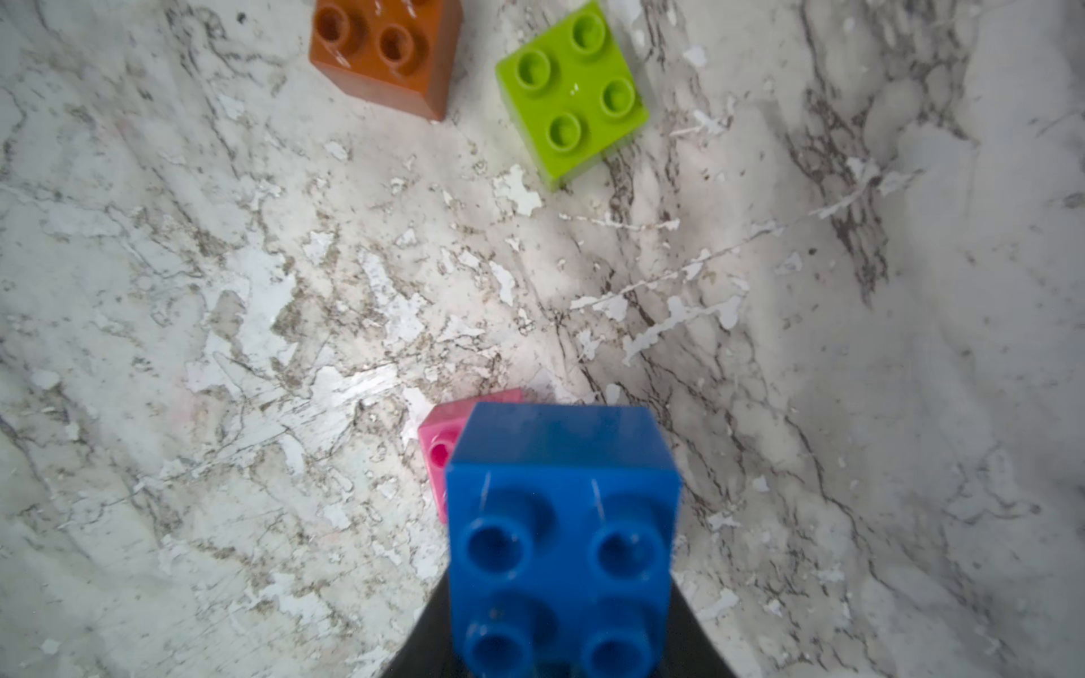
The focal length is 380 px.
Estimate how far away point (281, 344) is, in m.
0.130
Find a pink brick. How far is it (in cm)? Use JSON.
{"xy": [450, 422], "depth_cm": 11.7}
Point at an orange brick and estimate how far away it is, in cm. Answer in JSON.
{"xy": [382, 46], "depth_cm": 9.7}
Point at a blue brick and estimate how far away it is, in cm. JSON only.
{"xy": [563, 476], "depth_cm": 5.8}
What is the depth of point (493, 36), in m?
0.118
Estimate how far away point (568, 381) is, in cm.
13.4
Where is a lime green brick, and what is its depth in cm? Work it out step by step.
Location: (574, 104)
Endpoints: (516, 123), (628, 67)
Size in pixels = √((628 − 516)² + (123 − 67)²) = 125 px
True size ≈ 3.3 cm
Distance from the camera = focal length × true size ÷ size in pixels = 380 × 3.3 ÷ 125 = 10.0 cm
